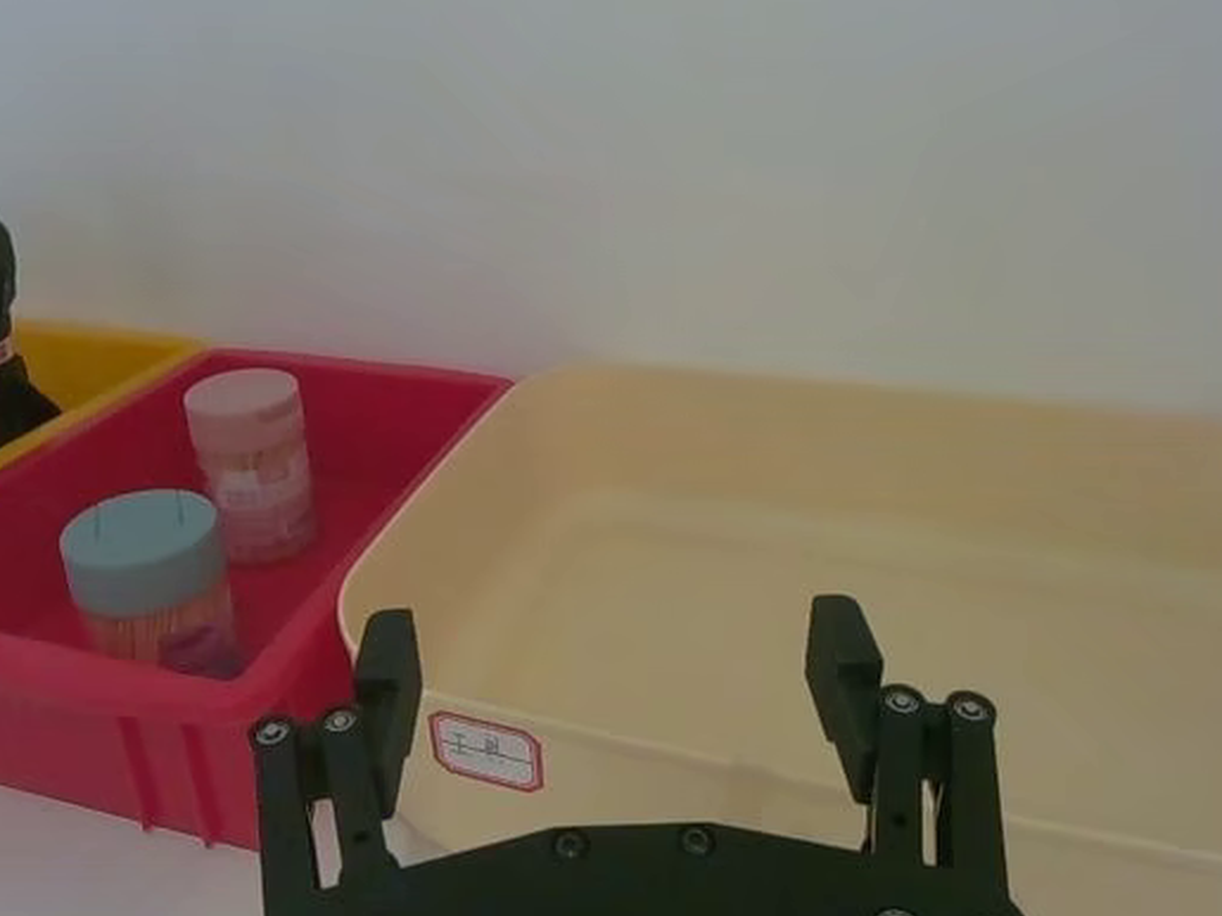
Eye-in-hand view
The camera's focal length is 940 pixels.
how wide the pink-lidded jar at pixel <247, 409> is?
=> about 45 mm
